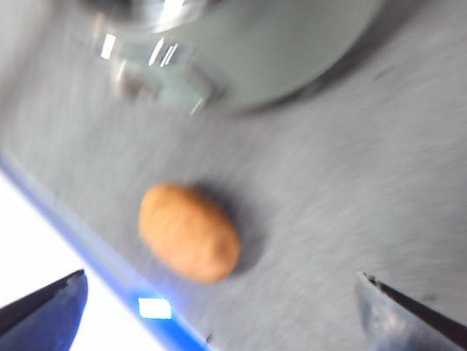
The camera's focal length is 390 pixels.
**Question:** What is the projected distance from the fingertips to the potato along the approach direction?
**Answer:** 14.3 cm.

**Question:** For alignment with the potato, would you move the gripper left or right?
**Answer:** Left.

